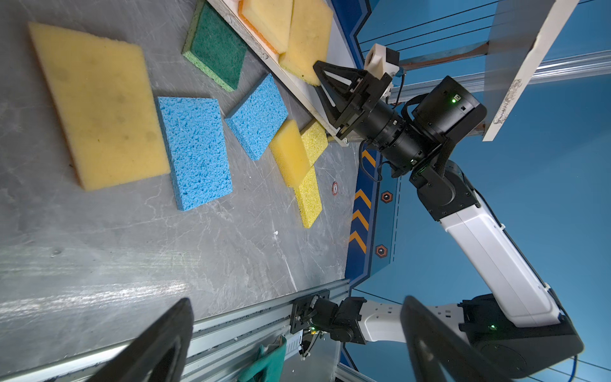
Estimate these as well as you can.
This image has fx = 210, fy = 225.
Q: how far are the fingertips from the yellow sponge near <287, 147>? [m]
=> 0.327
For the dark green sponge near <215, 48>, give the up-or-down offset from the gripper's boresight in the wrist image. [m]
=> up: 0.113
What's the distance from my viewpoint to the pale sponge near <94, 69>? [m]
=> 0.174
Does the end effector need a leftward or rightward shift to align with the dark green sponge near <215, 48>?
=> left
Check: the pale sponge near <94, 69> lies to the left of the end effector? Write 1 for yes and 0 for no.
=> 1
For the tool to point directly at the pale sponge near <94, 69>, does it move up or down in the camera picture?
=> up
How far away from the viewer does the dark green sponge near <215, 48> sit? [m]
=> 0.266
